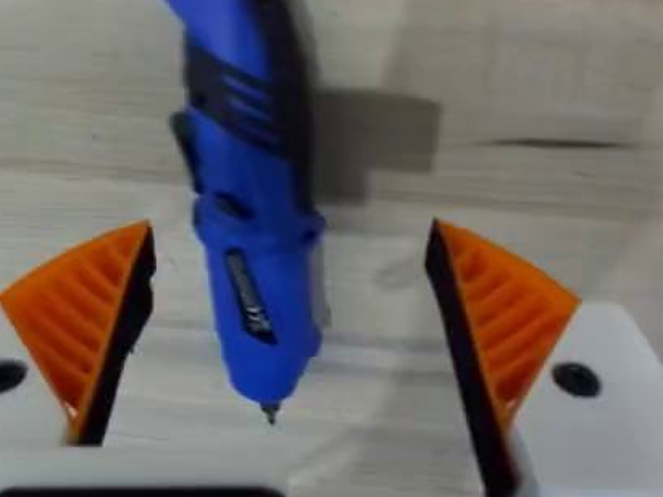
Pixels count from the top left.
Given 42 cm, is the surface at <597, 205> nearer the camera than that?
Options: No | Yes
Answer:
Yes
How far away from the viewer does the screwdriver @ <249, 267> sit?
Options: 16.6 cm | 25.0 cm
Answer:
25.0 cm
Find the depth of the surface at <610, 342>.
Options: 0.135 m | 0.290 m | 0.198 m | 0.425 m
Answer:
0.135 m
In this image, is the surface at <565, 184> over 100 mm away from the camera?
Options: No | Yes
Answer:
Yes
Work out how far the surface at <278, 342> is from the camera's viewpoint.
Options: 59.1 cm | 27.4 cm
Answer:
27.4 cm
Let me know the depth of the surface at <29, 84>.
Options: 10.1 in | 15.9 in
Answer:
10.1 in
